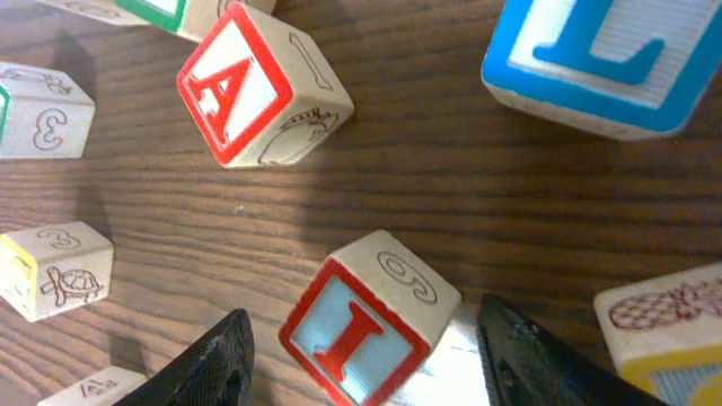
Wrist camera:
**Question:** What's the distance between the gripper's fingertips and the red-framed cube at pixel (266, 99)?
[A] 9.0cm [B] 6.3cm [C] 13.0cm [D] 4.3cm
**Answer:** [B]

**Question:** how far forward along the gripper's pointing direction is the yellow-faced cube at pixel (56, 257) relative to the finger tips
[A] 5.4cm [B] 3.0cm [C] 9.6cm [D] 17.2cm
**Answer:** [A]

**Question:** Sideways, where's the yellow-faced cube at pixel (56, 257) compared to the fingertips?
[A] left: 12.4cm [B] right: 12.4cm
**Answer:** [A]

